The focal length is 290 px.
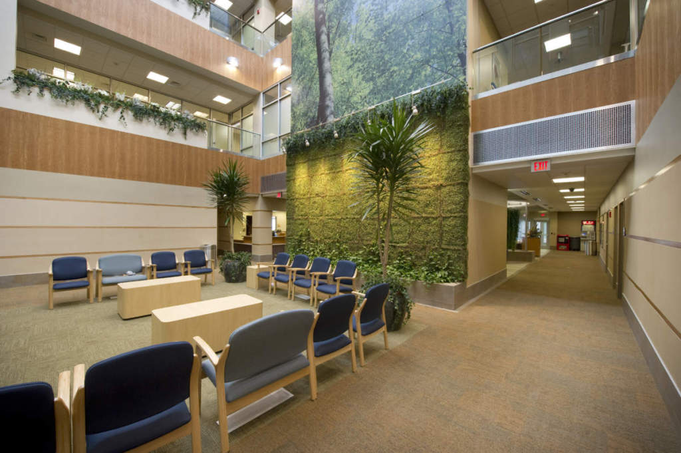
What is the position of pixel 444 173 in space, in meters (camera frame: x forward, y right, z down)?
(5.34, 1.91, -0.98)

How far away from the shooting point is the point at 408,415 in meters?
2.18

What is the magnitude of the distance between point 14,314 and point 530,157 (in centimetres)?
839

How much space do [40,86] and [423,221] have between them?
344 inches

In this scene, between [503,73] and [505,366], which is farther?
[503,73]

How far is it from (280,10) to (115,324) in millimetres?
12412

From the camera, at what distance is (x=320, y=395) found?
2432 mm

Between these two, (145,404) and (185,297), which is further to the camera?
(185,297)

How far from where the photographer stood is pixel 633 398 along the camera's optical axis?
94.3 inches

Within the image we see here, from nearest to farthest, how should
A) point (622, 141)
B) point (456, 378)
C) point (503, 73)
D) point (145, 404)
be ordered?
1. point (145, 404)
2. point (456, 378)
3. point (622, 141)
4. point (503, 73)

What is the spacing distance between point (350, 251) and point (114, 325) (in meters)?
4.42

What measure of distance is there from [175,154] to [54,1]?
4.07 metres

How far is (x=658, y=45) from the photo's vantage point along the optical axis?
2828 mm

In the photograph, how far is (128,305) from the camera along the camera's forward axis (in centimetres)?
423

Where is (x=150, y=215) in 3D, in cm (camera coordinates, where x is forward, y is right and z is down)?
(799, -521, -29)

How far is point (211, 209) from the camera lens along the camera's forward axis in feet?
30.0

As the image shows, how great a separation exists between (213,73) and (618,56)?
10.2 m

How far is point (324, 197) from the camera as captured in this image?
7.43 meters

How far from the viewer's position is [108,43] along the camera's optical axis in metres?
8.17

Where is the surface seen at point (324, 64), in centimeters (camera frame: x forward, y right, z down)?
(786, -44, -436)

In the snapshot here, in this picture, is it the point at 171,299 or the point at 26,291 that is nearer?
the point at 171,299

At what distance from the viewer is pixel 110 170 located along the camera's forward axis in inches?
290

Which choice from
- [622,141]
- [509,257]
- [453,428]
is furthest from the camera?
[509,257]
